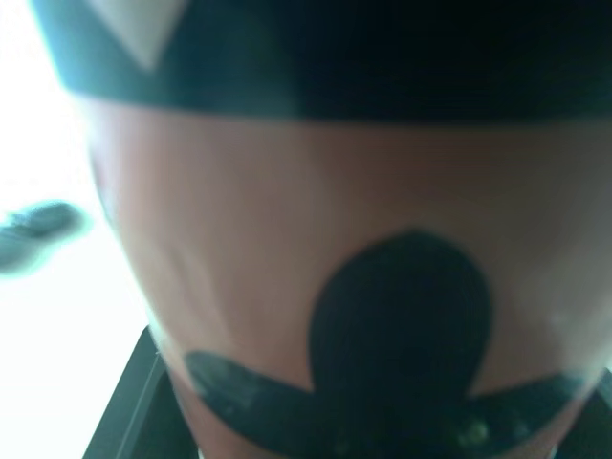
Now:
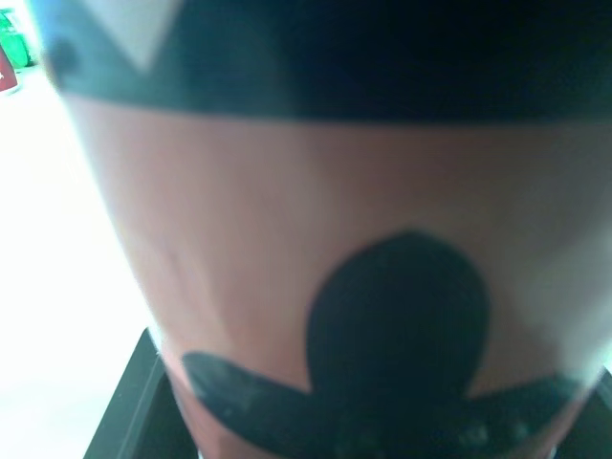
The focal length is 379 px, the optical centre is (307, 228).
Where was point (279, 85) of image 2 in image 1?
moved
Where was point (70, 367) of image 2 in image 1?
out of view
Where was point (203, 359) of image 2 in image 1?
moved
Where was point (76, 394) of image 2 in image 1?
out of view
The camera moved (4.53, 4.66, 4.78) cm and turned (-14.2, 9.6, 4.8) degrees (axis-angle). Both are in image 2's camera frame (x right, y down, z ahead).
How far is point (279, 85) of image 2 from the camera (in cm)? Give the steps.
Same point in image 1: it moved, so can't triangulate
Estimated depth ≈ 4.3 cm
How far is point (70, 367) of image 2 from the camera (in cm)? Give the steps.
Same point in image 1: out of view, so can't triangulate
Estimated depth ≈ 13.1 cm
